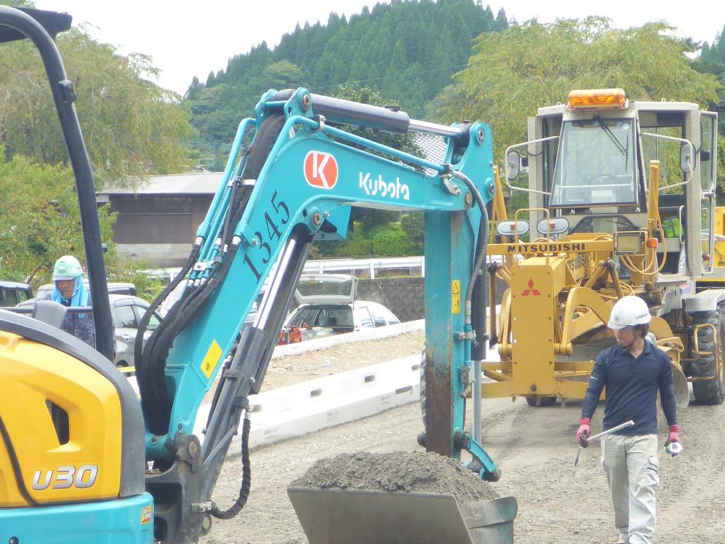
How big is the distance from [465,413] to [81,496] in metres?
3.74

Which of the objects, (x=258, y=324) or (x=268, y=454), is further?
(x=268, y=454)

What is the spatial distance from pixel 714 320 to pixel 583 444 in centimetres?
661

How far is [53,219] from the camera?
29425 millimetres

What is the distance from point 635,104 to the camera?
16.0m

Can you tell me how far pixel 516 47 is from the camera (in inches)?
1801

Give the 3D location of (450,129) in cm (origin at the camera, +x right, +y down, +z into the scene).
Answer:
(50, -80, 824)

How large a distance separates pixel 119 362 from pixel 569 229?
30.5 feet

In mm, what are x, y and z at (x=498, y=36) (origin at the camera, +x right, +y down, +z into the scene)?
(4362, -7532, 47358)

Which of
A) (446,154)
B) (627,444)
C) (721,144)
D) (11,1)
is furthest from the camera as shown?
(11,1)

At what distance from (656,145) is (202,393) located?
10497mm

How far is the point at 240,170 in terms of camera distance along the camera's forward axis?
6723 millimetres

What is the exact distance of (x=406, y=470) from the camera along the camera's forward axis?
23.0ft

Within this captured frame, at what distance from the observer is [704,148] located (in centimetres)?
1630

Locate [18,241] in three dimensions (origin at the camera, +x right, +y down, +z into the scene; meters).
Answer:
(-6.74, -0.60, 28.38)

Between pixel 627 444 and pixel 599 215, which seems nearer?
pixel 627 444

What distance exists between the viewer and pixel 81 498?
501cm

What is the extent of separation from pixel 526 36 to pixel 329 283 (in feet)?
43.0

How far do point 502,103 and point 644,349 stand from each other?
35.3 meters

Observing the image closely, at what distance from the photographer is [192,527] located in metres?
6.07

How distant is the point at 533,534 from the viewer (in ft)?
34.3

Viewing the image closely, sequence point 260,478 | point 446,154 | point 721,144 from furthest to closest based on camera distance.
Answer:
point 721,144, point 260,478, point 446,154

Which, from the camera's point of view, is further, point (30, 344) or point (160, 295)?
point (160, 295)
